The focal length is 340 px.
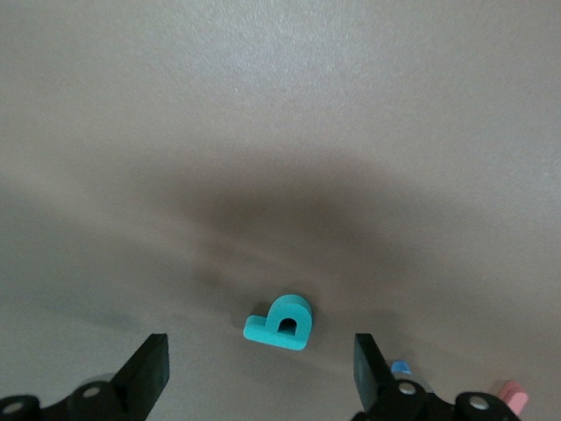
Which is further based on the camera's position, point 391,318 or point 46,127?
point 391,318

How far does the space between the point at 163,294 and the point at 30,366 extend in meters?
0.087

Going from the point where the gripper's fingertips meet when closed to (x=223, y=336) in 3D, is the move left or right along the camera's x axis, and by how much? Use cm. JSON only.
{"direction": "left", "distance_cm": 2.0}

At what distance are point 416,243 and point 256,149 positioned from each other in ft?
0.283

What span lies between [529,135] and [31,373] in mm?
271

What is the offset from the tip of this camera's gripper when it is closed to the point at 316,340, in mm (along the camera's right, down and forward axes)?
(28, 3, 10)

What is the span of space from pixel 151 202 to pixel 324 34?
0.103 meters

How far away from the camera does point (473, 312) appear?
0.169 m

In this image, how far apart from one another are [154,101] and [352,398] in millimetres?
180

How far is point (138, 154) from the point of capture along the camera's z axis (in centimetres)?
14.8

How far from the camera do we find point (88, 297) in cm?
16.8

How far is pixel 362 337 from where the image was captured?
0.144 meters

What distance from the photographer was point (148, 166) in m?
0.150

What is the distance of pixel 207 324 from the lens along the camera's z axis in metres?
0.172

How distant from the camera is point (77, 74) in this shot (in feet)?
0.458

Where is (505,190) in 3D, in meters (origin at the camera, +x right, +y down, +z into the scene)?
(0.100, -0.011, 0.152)

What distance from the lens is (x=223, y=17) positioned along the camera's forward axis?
0.134m

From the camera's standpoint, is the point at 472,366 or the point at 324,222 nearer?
the point at 324,222

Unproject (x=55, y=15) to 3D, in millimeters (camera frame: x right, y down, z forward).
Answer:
(-90, -79, 134)

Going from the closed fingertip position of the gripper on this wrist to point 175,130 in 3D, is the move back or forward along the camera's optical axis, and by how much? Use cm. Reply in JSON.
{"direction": "back", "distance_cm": 1.9}

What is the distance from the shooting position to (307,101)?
142 mm

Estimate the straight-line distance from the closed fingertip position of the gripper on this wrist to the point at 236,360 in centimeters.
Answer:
2.5

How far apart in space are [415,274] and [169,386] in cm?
14.2

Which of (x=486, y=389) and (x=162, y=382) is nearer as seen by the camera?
(x=162, y=382)

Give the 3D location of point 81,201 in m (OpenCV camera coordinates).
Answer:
(-0.092, -0.006, 0.154)
